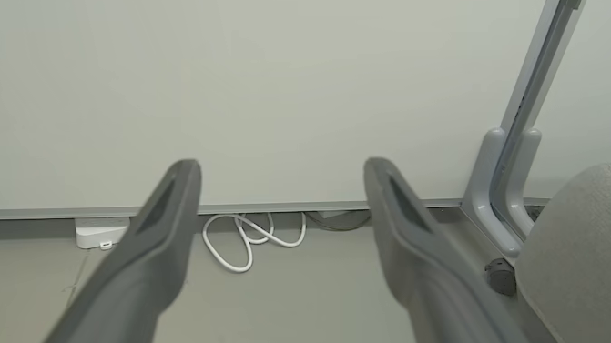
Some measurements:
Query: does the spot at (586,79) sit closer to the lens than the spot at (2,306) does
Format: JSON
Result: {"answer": false}
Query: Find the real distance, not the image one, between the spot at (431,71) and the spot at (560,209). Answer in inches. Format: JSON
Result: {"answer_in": 11.5}
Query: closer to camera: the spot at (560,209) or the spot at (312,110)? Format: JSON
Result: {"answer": "spot at (560,209)"}
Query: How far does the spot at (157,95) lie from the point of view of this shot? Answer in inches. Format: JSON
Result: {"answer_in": 26.5}
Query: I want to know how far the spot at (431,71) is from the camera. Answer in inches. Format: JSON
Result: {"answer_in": 29.2}
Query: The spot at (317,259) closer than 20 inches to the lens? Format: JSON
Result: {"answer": false}
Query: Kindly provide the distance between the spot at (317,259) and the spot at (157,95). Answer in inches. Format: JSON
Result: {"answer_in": 16.0}
